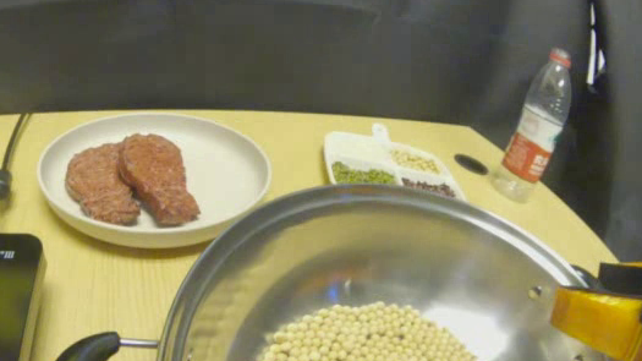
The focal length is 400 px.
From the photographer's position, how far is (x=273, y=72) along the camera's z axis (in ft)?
1.83

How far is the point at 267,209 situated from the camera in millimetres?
214

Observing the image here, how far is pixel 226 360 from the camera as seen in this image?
180mm

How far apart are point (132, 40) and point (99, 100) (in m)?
0.11

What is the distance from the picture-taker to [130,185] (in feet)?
0.99

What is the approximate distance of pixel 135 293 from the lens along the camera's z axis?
0.23 metres

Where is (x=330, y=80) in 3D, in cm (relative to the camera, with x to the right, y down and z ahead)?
(2.4, -17.6, 60.5)

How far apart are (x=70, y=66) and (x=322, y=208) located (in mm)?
422

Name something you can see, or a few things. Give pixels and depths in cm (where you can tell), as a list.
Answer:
- steel pot [352, 252]: 26.5 cm
- power cord [4, 171]

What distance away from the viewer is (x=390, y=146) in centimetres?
52.0

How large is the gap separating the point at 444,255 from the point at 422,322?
5.6 centimetres

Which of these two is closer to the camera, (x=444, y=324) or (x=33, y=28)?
(x=444, y=324)

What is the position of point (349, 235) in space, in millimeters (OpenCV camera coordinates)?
(20, 40, 261)

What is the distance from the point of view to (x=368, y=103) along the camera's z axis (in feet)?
2.15

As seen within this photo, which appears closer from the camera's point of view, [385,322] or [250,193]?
[385,322]

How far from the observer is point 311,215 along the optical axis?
0.775 ft

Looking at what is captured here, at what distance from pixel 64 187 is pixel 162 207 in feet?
0.33
